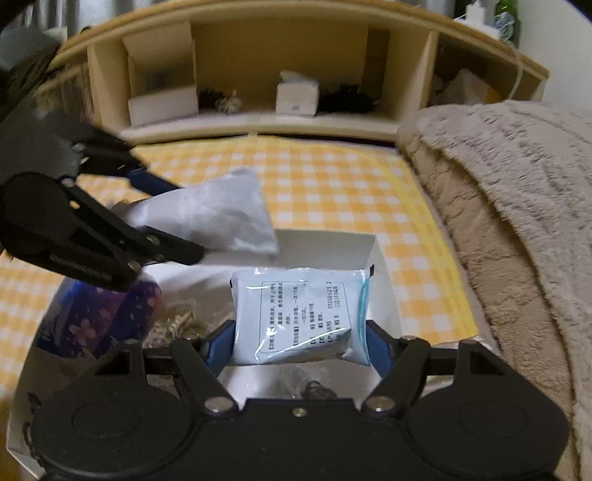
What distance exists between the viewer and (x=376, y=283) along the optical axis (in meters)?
0.248

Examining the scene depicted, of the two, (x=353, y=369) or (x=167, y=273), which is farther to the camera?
(x=167, y=273)

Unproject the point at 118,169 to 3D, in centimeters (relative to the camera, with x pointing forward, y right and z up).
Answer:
(15.2, -12.7, 6.1)

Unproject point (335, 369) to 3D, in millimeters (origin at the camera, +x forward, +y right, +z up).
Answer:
(207, 26, -90)

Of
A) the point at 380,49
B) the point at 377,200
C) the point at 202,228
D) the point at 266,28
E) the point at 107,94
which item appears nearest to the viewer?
the point at 202,228

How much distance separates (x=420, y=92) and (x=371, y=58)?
0.251 m

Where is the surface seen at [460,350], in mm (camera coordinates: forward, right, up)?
(78, 54, -32)

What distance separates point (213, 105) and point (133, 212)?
1.814 feet

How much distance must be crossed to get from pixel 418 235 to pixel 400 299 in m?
0.107

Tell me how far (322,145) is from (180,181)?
0.837 feet

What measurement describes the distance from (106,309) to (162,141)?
1.459 feet

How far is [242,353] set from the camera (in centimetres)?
12.4

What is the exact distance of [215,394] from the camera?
5.8 cm

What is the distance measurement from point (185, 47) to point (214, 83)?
14.4cm

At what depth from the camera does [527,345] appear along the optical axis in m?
0.191

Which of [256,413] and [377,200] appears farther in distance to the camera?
[377,200]

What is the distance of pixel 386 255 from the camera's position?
305 mm

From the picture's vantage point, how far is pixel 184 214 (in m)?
0.166

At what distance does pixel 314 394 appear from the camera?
18.2 cm

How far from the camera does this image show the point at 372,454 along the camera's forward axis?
1.59 inches

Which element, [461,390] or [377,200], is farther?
[377,200]

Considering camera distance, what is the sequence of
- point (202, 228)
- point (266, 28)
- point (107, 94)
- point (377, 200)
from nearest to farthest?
point (202, 228)
point (377, 200)
point (107, 94)
point (266, 28)

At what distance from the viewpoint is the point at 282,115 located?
1.762 feet
